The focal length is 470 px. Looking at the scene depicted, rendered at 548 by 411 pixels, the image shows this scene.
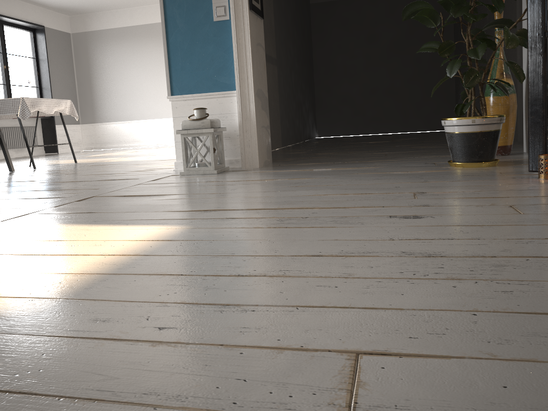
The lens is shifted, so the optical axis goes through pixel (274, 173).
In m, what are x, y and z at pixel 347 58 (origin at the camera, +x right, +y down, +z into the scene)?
(1.43, -2.23, 9.22)

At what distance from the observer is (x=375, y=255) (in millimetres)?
1130

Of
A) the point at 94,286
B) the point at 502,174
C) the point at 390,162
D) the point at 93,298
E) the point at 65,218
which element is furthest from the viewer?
the point at 390,162

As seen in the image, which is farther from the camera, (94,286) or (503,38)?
(503,38)

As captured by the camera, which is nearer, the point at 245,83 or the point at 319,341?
the point at 319,341

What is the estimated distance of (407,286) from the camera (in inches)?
35.6

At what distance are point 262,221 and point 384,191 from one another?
0.71m

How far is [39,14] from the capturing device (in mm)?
9633

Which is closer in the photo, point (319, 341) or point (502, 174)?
point (319, 341)

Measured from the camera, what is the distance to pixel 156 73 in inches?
401

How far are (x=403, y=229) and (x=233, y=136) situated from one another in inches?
96.1

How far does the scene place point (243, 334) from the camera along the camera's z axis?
75 cm

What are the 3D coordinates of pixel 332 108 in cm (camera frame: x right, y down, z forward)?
(116, -128, 940)

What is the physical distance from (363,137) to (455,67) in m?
5.28

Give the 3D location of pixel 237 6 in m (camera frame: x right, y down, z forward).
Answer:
(-0.27, -1.23, 3.50)

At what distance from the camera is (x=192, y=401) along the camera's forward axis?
573mm

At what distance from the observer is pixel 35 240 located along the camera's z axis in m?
1.54

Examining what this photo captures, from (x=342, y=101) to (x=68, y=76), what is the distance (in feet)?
19.7

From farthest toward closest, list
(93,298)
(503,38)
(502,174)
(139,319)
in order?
(503,38) → (502,174) → (93,298) → (139,319)

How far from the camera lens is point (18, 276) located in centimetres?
114

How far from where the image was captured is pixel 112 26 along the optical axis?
10314 millimetres

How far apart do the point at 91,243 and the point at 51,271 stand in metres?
0.26

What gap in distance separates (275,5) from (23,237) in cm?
540
